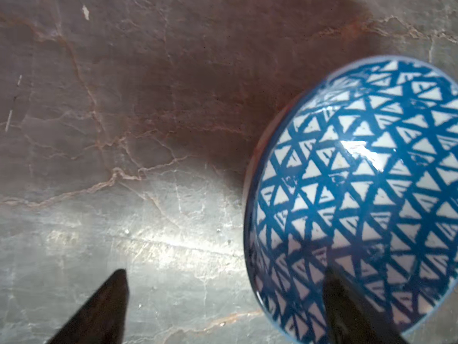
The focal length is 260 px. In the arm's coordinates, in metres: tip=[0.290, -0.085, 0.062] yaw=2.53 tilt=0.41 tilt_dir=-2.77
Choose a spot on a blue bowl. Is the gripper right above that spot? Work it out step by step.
Blue bowl: pixel (368, 191)
Going straight down, the gripper lands at: (199, 217)
Offset right in the image: about 0.098 m
Offset up in the image: about 0.010 m
Image right, in the arm's axes = (cos(yaw), sin(yaw)) = (cos(2.53), sin(2.53)) = (-0.819, 0.574)
Image up, in the arm's axes = (-sin(yaw), cos(yaw)) = (-0.574, -0.819)
Move = offset right * image right + offset up * image up = 0.098 * (-0.819, 0.574) + 0.010 * (-0.574, -0.819) = (-0.086, 0.048) m
New position = tip + move = (0.290, -0.085) + (-0.086, 0.048) = (0.204, -0.037) m
Distance to move = sqrt((-0.086)^2 + 0.048^2) = 0.098 m
Lined up (within 0.02 m)? 0.098 >= 0.02, so no
